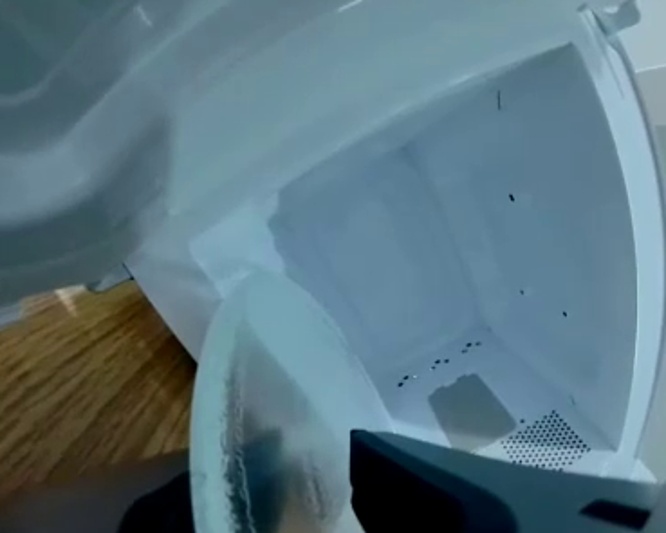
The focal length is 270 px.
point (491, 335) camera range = 0.340 meters
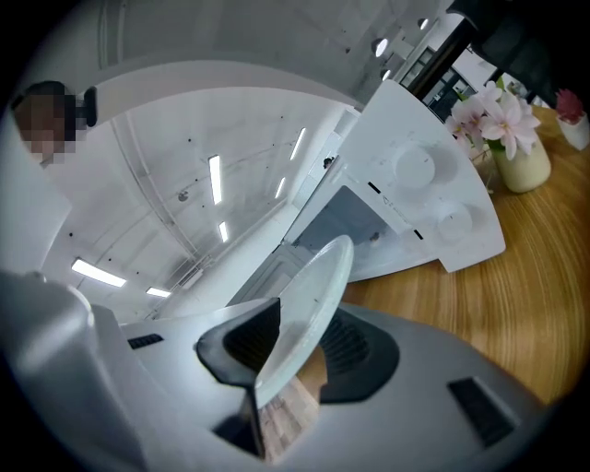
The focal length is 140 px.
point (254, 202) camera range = 4.643 meters
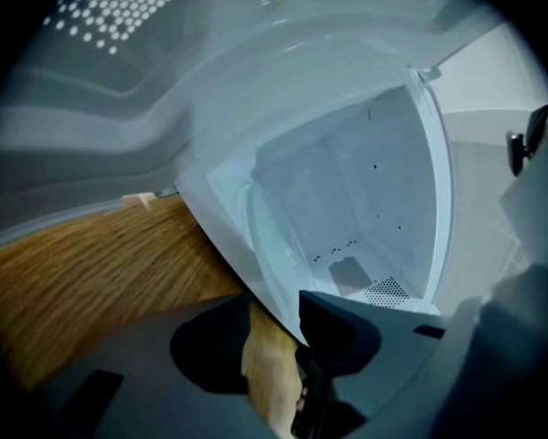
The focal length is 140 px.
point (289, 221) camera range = 0.365 meters
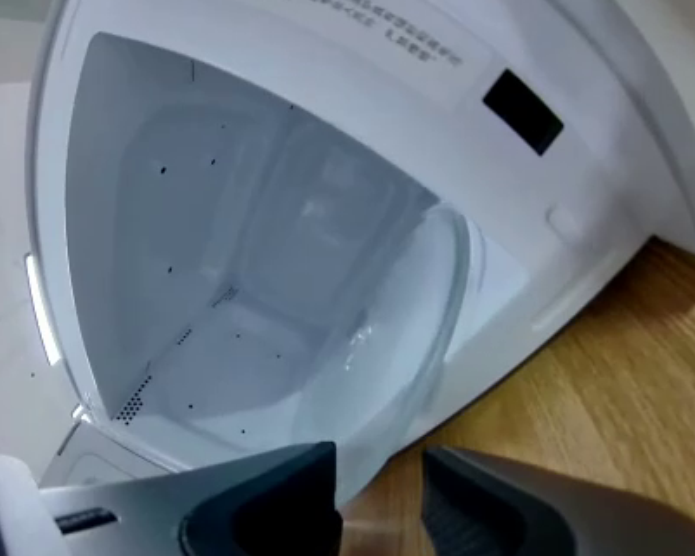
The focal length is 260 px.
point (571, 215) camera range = 0.062 meters
